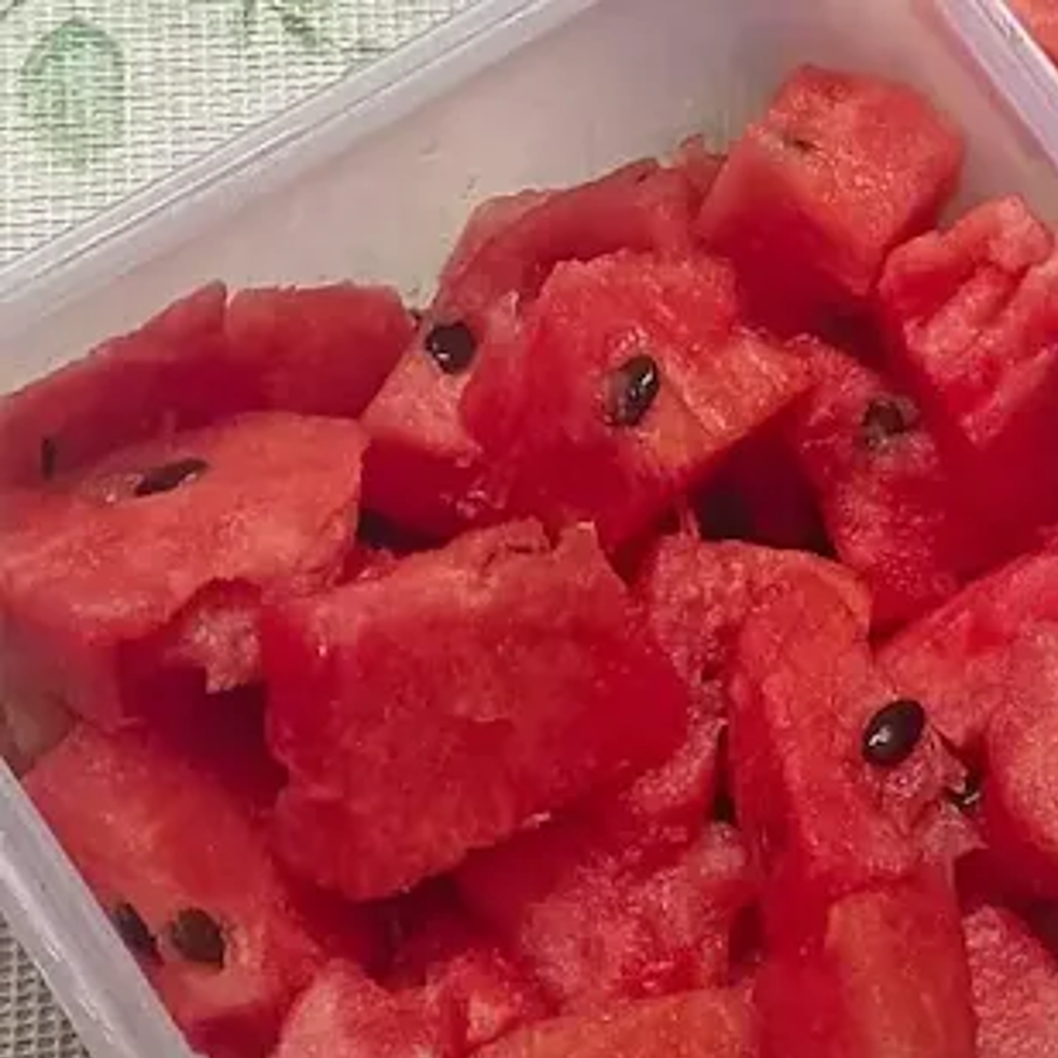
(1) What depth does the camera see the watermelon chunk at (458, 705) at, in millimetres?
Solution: The watermelon chunk at (458, 705) sits about 490 mm away.
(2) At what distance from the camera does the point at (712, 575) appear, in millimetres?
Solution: I'd say 526 mm.
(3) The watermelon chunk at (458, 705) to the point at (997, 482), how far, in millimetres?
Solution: Approximately 91 mm.
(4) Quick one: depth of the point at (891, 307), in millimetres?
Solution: Roughly 536 mm.
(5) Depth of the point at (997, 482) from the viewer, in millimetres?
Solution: 536 mm, roughly.
